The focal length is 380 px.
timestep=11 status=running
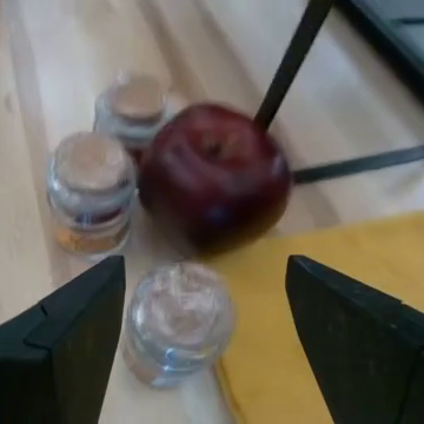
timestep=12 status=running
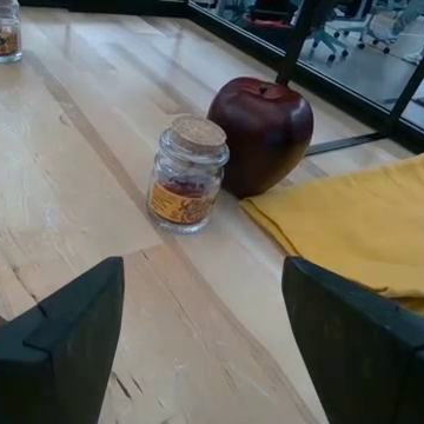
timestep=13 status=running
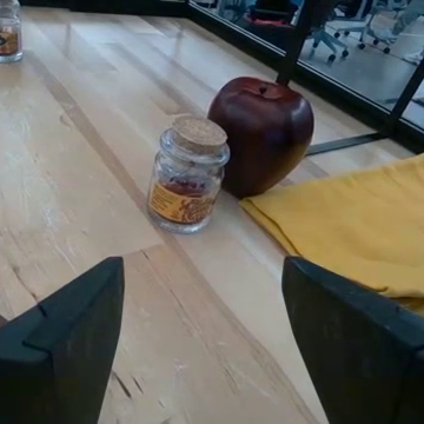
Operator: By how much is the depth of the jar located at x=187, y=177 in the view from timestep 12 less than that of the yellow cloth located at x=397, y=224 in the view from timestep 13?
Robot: 6.5cm
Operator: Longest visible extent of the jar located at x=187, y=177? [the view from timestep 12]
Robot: 6.6cm
